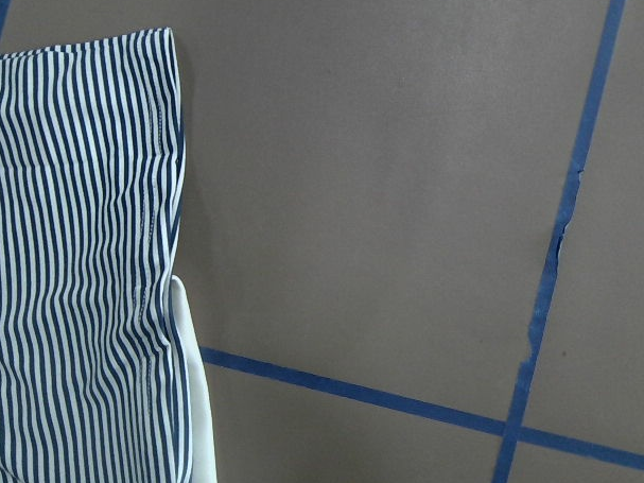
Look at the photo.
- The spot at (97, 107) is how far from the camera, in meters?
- 0.318 meters
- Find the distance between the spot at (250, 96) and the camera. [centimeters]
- 32.5 centimeters
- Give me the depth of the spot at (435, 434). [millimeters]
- 319 millimeters
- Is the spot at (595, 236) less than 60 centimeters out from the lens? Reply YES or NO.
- YES
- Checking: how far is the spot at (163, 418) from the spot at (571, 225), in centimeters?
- 28.7 centimeters
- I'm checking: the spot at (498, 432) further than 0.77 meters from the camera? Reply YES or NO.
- NO
